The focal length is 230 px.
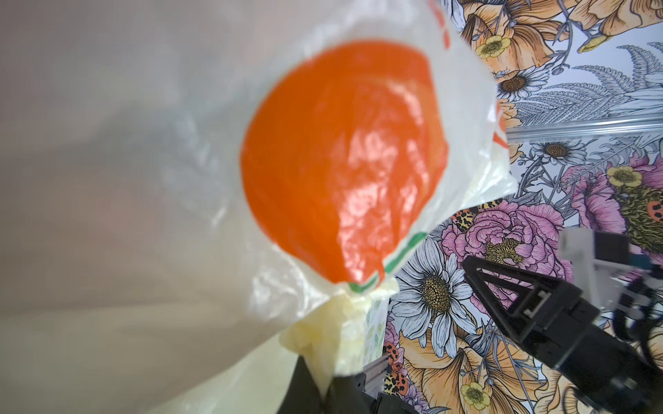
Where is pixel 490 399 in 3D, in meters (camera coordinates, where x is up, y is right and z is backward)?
(-0.506, 0.454, -0.628)

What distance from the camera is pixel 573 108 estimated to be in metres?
0.65

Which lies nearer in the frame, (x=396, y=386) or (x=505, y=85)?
(x=505, y=85)

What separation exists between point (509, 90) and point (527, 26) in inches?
7.11

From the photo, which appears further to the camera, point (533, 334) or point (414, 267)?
point (414, 267)

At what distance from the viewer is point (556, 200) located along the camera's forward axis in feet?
2.23

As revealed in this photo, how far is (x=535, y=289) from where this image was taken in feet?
0.71

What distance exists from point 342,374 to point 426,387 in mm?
862

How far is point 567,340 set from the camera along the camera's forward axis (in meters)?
0.20

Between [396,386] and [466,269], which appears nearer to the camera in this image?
[466,269]

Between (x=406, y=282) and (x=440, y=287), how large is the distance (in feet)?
0.36

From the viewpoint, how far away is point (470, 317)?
70.1 cm

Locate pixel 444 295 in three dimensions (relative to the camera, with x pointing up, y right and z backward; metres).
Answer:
(-0.291, 0.393, -0.754)

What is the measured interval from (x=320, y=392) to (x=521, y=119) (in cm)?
95.3

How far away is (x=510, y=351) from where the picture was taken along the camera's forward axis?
25.05 inches

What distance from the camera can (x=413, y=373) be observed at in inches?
28.89

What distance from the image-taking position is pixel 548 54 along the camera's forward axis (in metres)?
0.53

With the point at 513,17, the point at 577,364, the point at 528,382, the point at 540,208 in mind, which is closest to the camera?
the point at 577,364

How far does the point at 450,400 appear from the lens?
67.0 cm

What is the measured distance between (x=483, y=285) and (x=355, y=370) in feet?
0.78

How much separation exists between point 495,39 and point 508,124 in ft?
1.11

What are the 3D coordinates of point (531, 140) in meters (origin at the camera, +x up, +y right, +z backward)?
(0.177, 0.675, -0.752)

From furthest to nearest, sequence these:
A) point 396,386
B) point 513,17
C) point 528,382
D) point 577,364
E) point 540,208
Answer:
1. point 396,386
2. point 540,208
3. point 528,382
4. point 513,17
5. point 577,364
